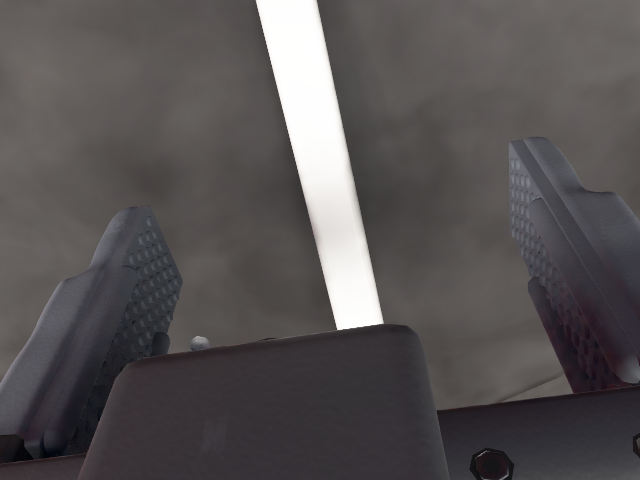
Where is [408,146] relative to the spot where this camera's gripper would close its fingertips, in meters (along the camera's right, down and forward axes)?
(0.026, -0.024, 0.029)

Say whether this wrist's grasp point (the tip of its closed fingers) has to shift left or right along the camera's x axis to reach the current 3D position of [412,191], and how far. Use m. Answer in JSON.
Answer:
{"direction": "right", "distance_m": 0.028}

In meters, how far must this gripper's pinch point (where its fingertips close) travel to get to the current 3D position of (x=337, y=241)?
0.02

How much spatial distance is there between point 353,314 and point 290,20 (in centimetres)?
9.4

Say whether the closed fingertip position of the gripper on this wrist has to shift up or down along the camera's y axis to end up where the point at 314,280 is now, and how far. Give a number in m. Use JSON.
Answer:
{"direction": "down", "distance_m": 0.022}

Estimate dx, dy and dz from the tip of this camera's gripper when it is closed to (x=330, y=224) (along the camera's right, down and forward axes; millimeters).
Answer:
(0, 2, 21)

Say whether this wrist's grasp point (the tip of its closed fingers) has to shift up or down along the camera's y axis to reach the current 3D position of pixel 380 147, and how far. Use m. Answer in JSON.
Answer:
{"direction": "up", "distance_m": 0.024}

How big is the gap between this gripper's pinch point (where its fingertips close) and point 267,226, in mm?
52

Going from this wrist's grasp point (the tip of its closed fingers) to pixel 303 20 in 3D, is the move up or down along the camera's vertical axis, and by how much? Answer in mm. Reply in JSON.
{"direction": "up", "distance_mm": 53}

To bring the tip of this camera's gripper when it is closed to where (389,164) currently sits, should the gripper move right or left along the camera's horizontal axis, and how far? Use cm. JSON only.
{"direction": "right", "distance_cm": 2.0}

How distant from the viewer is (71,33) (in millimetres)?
166

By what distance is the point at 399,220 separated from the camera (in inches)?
8.04

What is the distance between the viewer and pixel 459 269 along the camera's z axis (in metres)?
0.22

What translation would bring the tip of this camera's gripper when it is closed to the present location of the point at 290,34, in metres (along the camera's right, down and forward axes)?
(-0.011, -0.049, -0.002)

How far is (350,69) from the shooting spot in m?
0.17

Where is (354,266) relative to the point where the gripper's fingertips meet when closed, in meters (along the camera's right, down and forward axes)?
(0.008, 0.015, 0.026)

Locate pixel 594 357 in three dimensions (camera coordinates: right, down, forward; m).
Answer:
(0.049, 0.021, 0.103)

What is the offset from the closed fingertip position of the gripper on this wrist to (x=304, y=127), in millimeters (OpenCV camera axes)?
(-8, -26, 8)
